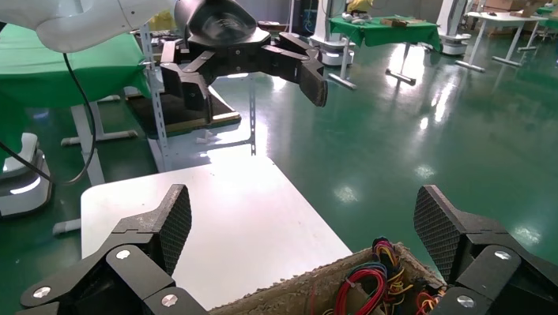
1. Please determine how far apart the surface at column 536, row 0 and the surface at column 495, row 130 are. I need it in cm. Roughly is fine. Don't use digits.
three hundred ninety-five centimetres
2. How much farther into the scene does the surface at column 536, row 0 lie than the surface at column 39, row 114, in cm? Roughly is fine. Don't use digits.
two hundred nineteen centimetres
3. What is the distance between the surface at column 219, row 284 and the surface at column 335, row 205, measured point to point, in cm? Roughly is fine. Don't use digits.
one hundred thirty-seven centimetres
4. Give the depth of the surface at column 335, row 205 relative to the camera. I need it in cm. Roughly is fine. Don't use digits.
two hundred three centimetres
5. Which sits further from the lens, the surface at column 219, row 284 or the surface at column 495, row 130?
the surface at column 495, row 130
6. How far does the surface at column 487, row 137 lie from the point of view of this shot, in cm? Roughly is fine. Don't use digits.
two hundred seventy-seven centimetres
